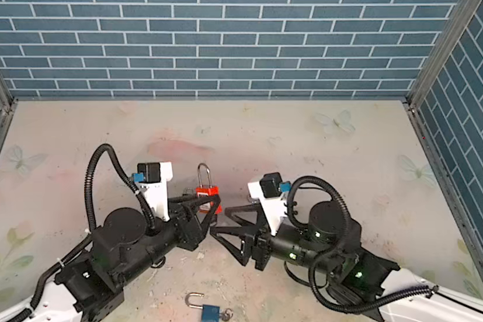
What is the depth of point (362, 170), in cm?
108.5
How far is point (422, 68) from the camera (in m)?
1.200
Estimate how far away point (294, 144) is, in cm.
113.9
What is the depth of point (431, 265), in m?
0.924
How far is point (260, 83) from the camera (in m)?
1.236
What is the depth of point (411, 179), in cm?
107.5
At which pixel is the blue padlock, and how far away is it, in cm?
(210, 315), 84.2 cm
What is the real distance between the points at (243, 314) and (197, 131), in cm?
49.2
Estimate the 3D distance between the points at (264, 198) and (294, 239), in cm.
7.9
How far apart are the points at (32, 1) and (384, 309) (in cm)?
96.4
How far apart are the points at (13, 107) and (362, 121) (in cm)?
99.8
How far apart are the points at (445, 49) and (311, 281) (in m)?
0.823
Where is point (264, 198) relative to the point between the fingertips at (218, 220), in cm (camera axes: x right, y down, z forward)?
6.8, -4.8, -7.5
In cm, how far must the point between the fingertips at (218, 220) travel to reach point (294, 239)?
13.6
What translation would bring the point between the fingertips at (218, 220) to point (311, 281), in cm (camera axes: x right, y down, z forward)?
13.3, 7.1, -10.4
